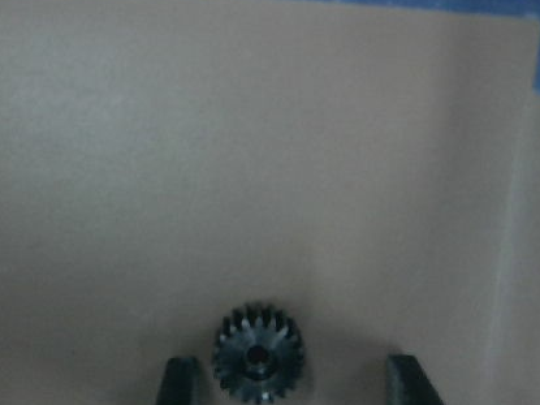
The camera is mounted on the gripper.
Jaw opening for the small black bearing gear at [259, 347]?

0.022 m

